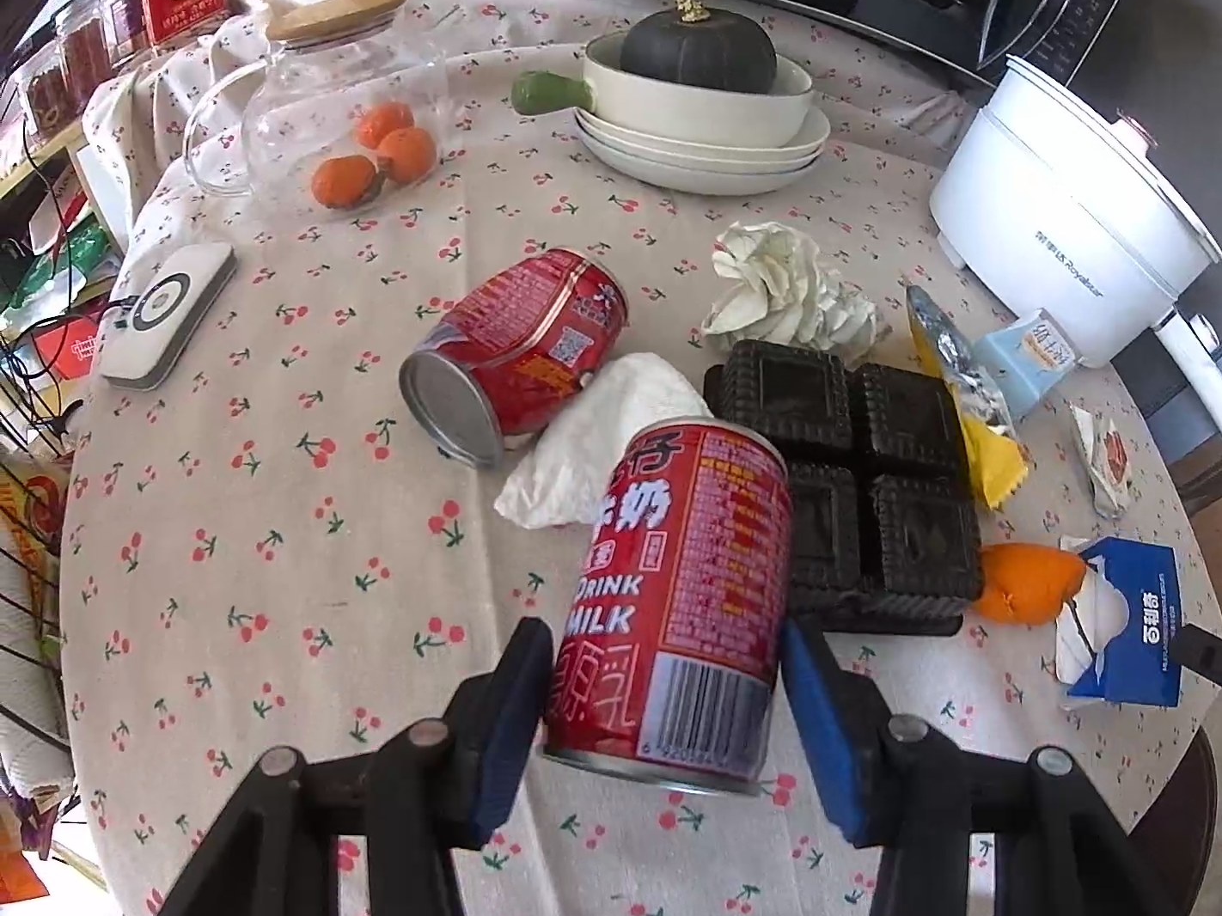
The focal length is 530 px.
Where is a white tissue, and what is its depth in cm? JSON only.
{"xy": [556, 485], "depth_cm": 17.6}
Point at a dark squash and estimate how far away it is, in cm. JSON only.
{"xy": [694, 46], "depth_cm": 22.5}
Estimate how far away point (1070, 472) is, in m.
0.264
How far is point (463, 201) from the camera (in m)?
0.254
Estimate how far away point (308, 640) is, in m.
0.149
